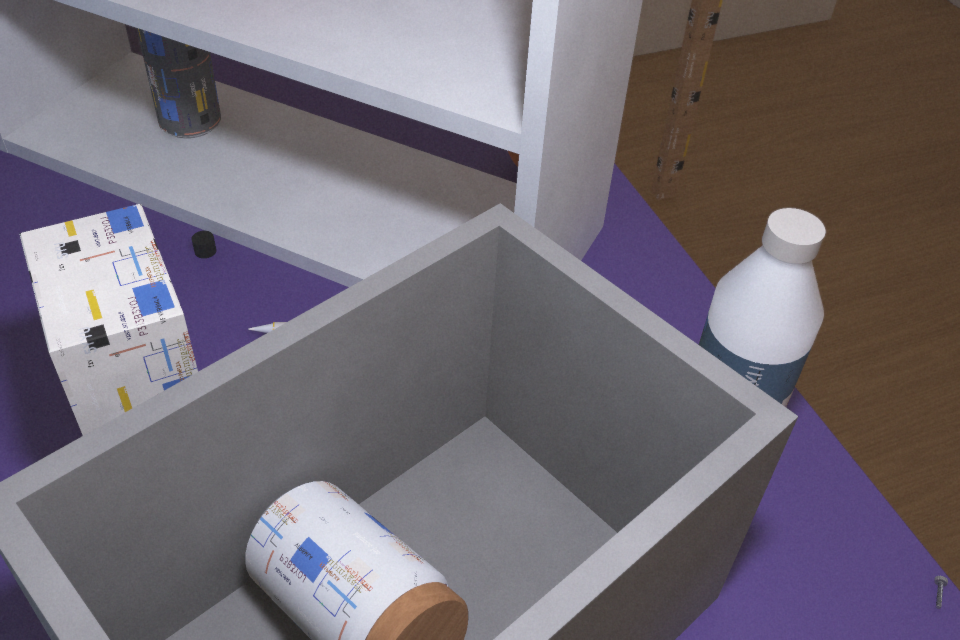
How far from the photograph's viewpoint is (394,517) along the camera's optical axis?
0.596 m

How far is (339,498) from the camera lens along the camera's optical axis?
52.9 centimetres

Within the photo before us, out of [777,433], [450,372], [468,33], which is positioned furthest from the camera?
[468,33]

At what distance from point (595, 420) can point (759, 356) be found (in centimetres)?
9.8

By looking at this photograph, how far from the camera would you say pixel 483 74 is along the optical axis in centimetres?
61.2

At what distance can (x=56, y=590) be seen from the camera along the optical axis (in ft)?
1.225

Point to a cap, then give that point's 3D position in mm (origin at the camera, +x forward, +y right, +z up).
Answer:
(204, 244), at (743, -210, 57)

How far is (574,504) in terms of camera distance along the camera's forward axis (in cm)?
60.8

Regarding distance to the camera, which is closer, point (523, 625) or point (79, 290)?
point (523, 625)

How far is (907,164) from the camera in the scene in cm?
224.4

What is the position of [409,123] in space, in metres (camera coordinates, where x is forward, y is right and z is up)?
(0.890, -0.064, 0.179)

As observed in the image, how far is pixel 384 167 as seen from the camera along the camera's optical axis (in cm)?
81.9

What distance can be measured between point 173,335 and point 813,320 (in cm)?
34.3

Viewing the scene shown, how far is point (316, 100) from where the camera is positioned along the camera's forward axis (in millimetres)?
909

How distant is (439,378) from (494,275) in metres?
0.072

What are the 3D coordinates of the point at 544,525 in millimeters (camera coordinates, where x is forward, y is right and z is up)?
(597, 39, -126)

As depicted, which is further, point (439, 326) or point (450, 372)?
point (450, 372)

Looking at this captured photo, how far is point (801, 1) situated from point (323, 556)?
8.235ft
